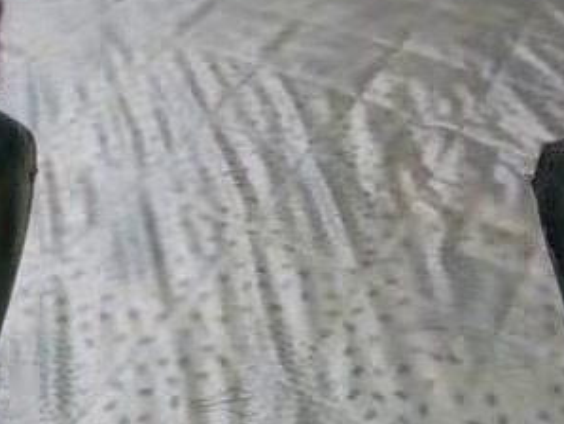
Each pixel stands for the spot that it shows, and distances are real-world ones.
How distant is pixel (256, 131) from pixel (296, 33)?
About 160 millimeters, straight-line.

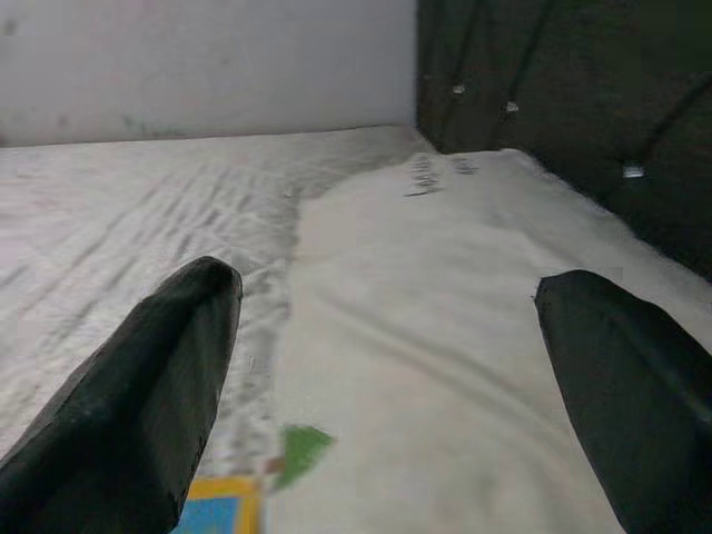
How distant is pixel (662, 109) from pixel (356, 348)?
About 326 millimeters, straight-line.

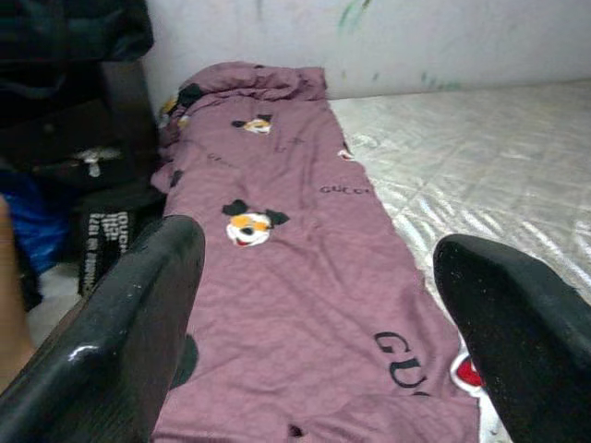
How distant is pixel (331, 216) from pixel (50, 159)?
About 759 millimeters, straight-line.

